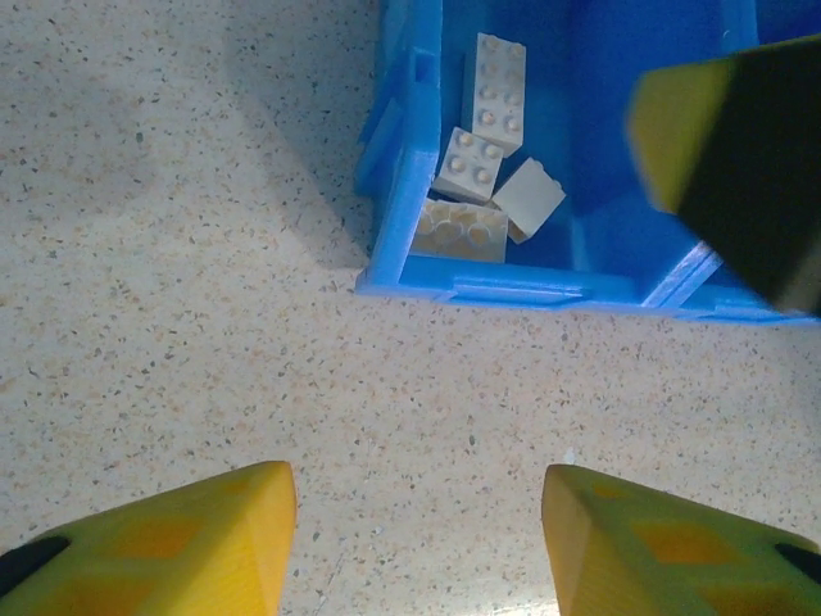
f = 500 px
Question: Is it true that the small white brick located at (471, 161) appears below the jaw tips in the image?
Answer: no

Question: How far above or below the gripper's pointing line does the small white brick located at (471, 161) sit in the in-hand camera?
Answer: up: 2.0 cm

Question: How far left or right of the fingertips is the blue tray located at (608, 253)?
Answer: right: 10.3 cm

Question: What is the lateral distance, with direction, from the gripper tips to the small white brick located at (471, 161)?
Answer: right: 2.8 cm

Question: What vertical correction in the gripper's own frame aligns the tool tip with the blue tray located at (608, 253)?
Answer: down: 2.4 cm

